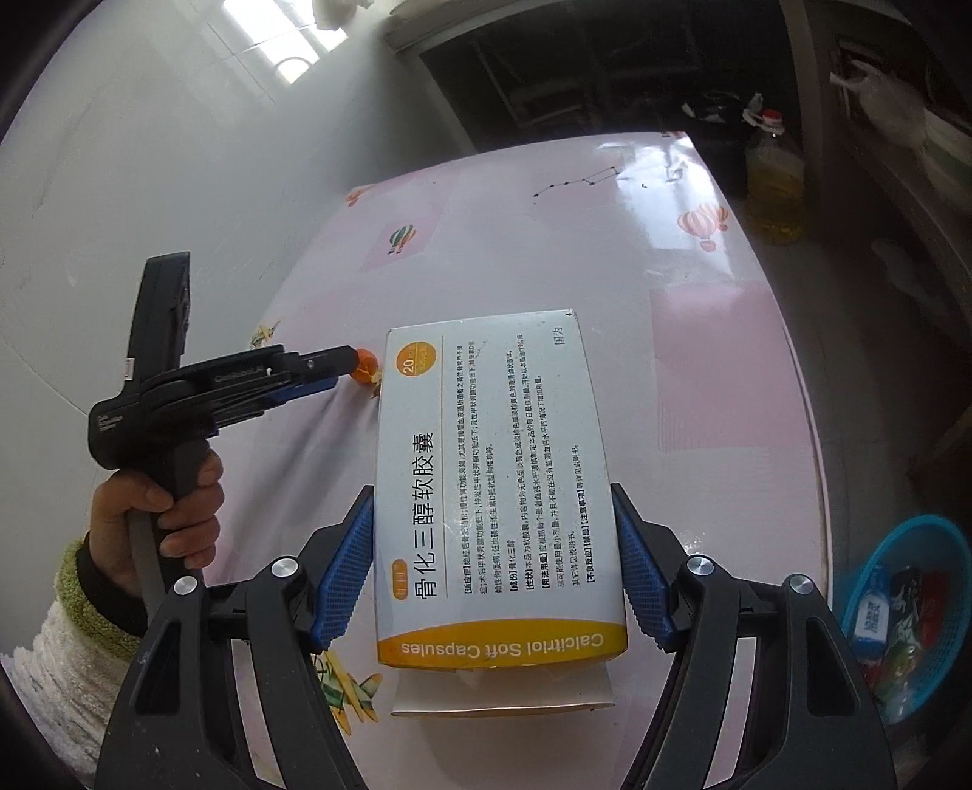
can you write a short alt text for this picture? A white and orange carton of calcitriol soft capsules sits between two gripper jaws above a pink and white table, while a hand holds another gripper on the left.
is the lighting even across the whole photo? no, there's bright glare on the shiny surfaces while the background is quite dark.
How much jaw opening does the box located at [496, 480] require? 0.067 meters
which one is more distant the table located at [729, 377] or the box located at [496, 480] The table
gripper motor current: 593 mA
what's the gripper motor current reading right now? the gripper motor current is 593 mA.
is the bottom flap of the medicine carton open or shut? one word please open
